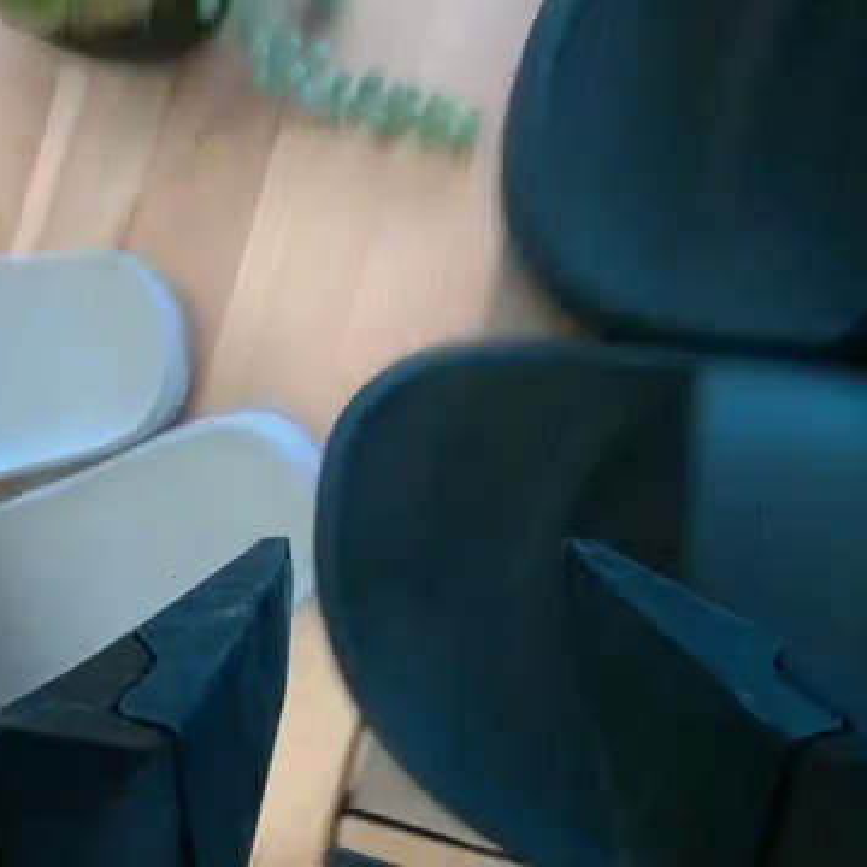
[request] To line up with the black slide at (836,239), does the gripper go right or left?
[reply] Right.
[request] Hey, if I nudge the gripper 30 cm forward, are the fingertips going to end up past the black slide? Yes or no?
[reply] Yes.
